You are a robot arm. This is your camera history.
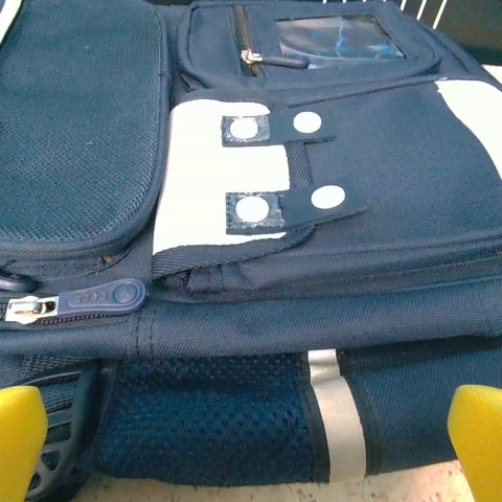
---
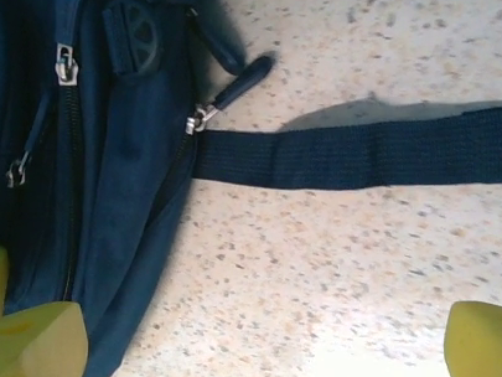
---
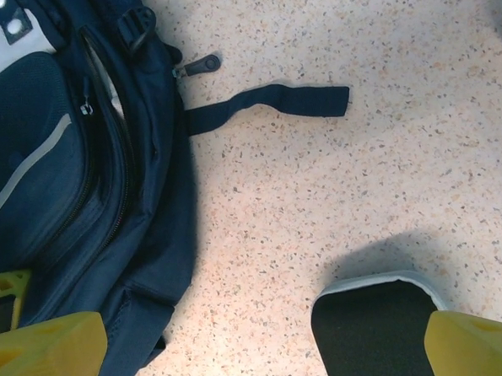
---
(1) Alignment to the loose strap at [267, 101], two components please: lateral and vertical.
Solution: Right by 0.4 cm, up by 3.2 cm
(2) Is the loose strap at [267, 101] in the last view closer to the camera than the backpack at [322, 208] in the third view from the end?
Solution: No
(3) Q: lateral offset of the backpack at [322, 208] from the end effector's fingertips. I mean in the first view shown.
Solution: Right by 3.3 cm
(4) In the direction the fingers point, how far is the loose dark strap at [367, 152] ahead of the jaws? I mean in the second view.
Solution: 9.6 cm
